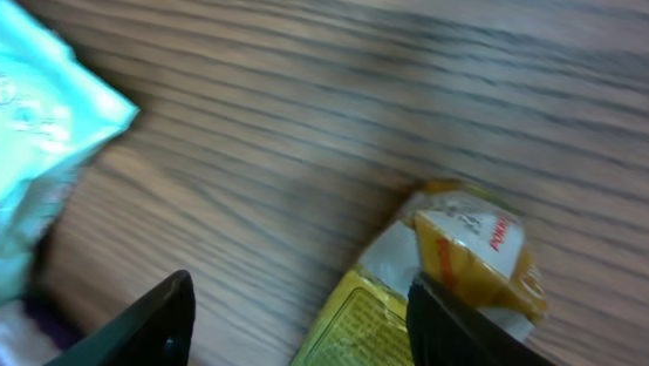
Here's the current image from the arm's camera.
[request] The teal packet: how far in front of the fingers, along the direction the hand points?
A: 12.0 cm
B: 6.8 cm
[reply] B
[request] how much to move the arm left or right and up or down so it lines up with the teal packet
A: right: 10.7 cm, then down: 2.4 cm
B: left: 10.7 cm, then up: 2.4 cm
C: left: 10.7 cm, then down: 2.4 cm
D: right: 10.7 cm, then up: 2.4 cm
[reply] B
